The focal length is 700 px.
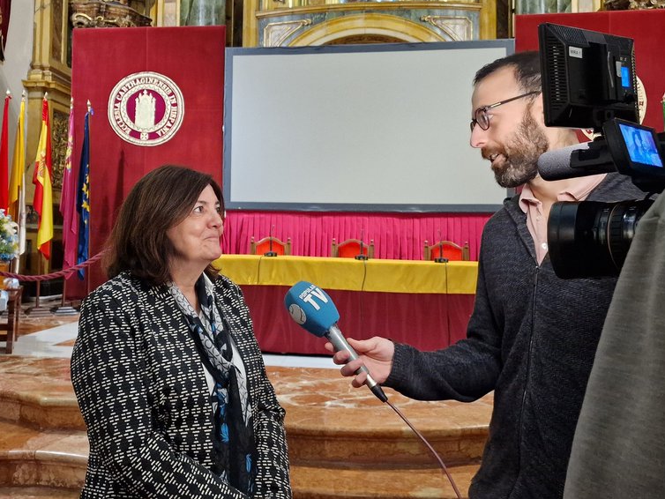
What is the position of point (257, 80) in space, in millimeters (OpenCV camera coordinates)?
(-720, -1626, 6648)

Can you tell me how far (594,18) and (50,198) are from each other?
6.17m

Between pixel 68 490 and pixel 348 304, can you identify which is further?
pixel 348 304

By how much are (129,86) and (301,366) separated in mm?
3383

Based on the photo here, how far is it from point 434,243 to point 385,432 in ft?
10.8

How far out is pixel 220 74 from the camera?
680cm

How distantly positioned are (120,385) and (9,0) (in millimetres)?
8886

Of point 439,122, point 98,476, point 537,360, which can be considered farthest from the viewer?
point 439,122

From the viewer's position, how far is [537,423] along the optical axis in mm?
1365

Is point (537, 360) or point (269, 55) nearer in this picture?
point (537, 360)

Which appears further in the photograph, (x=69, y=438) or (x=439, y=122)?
(x=439, y=122)

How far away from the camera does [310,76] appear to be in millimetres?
6587

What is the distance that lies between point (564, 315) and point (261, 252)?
5.38 meters

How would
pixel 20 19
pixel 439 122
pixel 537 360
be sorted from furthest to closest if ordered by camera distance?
1. pixel 20 19
2. pixel 439 122
3. pixel 537 360

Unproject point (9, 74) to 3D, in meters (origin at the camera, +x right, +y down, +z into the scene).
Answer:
(-4.37, -2.36, 9.06)

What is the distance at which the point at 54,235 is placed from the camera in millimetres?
9485

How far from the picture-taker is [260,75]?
262 inches

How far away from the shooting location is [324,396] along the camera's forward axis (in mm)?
4184

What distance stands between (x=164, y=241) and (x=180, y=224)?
0.06m

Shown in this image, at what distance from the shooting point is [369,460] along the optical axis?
11.3 feet

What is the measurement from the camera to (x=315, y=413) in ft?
12.2

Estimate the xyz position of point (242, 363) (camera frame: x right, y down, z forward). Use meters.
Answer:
(-0.23, 0.29, 1.79)

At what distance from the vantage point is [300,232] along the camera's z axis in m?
6.62
